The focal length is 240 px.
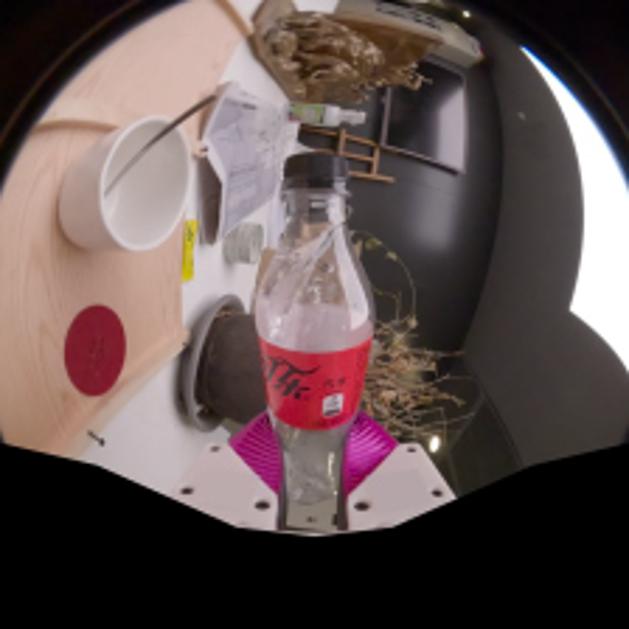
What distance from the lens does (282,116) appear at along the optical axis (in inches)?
18.99

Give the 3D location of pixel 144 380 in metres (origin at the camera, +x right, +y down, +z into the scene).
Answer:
(-0.202, 0.079, 0.228)

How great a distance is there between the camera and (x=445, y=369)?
2.762 m

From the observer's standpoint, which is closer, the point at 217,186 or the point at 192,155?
the point at 192,155

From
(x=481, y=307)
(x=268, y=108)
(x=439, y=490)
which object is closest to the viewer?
(x=439, y=490)

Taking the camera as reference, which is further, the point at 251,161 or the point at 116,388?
the point at 251,161

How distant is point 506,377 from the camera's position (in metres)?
1.655

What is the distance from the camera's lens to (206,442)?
1.494 feet

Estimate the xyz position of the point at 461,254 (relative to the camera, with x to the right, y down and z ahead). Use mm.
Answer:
(1543, -625, 2211)

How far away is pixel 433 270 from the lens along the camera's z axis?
91.00 inches

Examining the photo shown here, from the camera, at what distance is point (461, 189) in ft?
6.341

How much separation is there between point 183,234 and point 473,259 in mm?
2745

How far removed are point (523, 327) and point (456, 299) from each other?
0.941 meters

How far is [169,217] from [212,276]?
276 millimetres

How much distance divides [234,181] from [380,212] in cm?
204.6

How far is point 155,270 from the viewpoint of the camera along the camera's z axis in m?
0.244

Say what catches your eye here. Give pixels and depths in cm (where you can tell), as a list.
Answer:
- red round disc (99, 341)
- clear plastic bottle (310, 324)
- white cup (141, 183): 13.9 cm
- pale beige tabletop (99, 113)

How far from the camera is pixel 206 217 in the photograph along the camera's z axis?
1.110 feet
